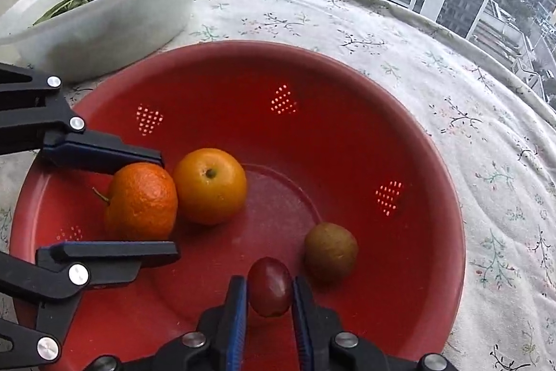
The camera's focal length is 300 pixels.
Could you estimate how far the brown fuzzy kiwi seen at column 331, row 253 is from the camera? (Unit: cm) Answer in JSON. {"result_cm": 13.5}
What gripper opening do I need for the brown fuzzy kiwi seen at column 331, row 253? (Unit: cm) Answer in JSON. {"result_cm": 2.7}
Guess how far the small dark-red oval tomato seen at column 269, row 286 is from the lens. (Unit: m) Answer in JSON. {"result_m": 0.117}
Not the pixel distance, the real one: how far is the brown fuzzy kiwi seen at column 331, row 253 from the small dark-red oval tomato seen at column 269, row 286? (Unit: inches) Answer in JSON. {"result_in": 1.4}
